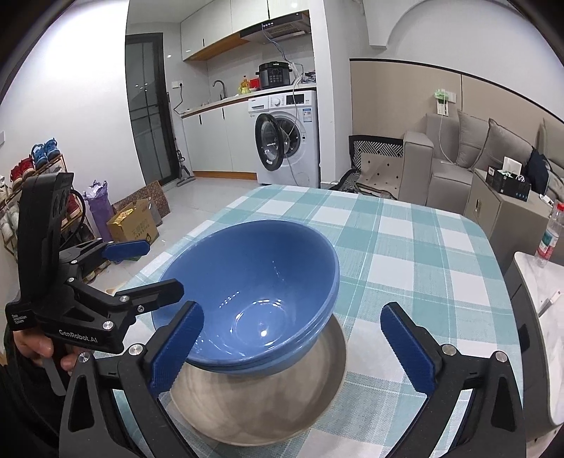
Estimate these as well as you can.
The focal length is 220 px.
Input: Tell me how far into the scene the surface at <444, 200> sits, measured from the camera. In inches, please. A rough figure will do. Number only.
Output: 42
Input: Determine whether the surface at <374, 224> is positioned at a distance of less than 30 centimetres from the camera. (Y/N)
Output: N.
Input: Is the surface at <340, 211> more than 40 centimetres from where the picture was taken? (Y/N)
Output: Y.
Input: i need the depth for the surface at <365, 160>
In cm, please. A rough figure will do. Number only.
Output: 192
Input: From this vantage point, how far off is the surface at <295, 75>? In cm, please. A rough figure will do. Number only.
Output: 150
